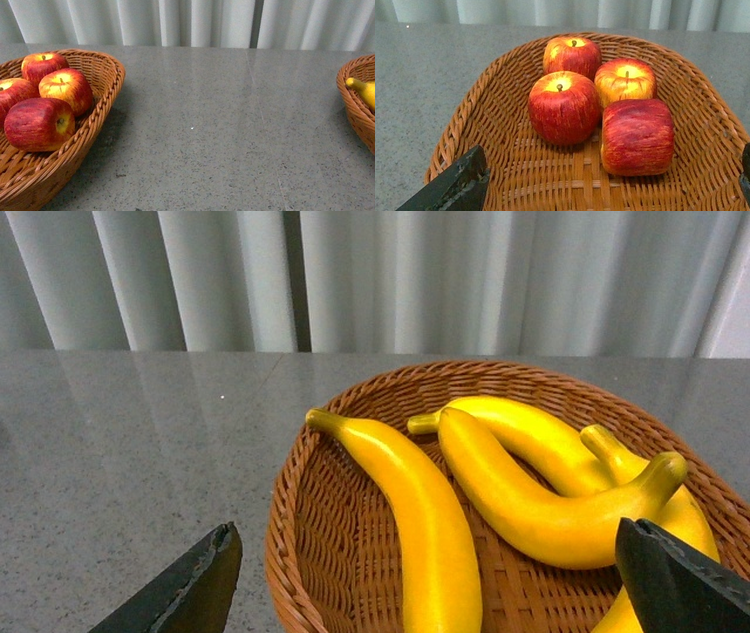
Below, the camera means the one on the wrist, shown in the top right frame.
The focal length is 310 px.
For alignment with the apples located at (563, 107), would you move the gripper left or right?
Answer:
left
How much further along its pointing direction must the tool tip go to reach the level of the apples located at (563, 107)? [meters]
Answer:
0.150
